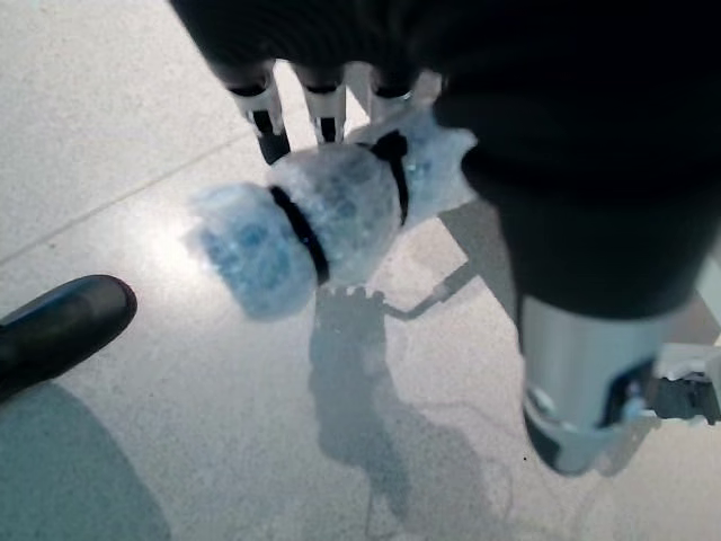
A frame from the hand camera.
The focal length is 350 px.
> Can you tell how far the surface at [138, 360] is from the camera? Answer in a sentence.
I'd say 37.4 cm.
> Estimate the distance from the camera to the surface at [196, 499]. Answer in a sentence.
The surface at [196, 499] sits about 36.2 cm away.
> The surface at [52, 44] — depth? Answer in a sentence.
It's roughly 39.9 cm from the lens.
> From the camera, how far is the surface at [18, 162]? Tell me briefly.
37.4 cm or so.
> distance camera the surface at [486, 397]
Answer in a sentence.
Its depth is about 45.6 cm.
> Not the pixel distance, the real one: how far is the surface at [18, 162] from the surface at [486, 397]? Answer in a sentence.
That's roughly 60.3 cm.
